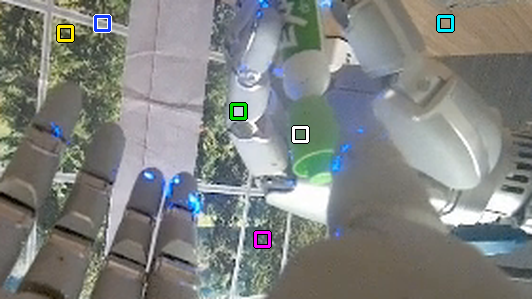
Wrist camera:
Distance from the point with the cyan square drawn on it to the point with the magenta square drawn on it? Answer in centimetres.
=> 42.1 cm
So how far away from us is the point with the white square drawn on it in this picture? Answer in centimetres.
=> 17.1 cm
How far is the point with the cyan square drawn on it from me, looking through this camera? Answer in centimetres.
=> 70.8 cm
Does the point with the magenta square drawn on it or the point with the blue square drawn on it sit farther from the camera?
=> the point with the magenta square drawn on it
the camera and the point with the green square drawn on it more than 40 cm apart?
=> no
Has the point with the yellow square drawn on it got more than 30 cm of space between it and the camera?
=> yes
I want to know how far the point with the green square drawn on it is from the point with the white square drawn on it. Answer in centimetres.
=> 5.1 cm
